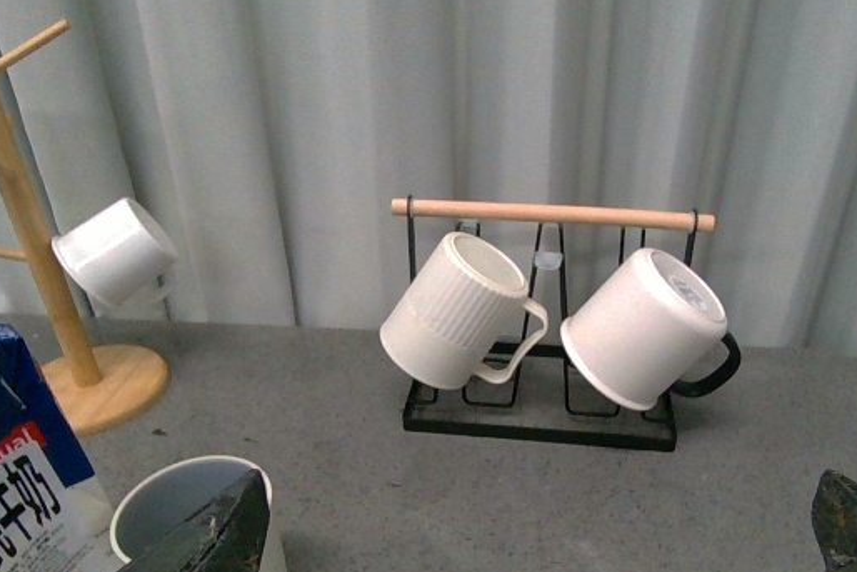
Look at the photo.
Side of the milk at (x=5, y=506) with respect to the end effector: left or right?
Left.
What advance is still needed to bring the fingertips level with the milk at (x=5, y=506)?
5.3 inches.
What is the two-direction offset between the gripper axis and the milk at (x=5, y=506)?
Left 8.4 inches, down 5.4 inches.
